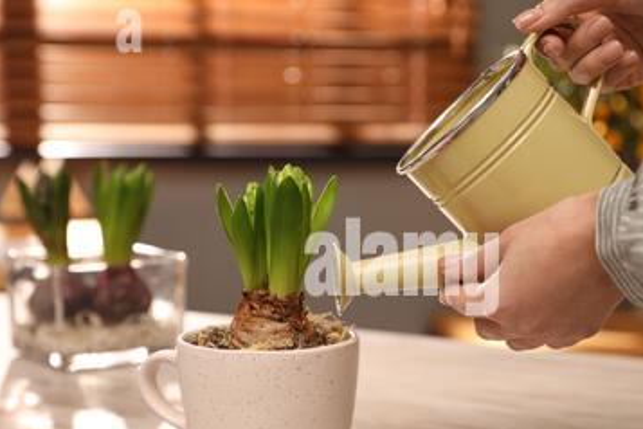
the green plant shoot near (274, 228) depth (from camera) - 1022 mm
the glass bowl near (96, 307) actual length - 133 mm
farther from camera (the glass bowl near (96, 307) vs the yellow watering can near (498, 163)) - the glass bowl
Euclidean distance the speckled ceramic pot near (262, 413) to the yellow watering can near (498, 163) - 196 mm
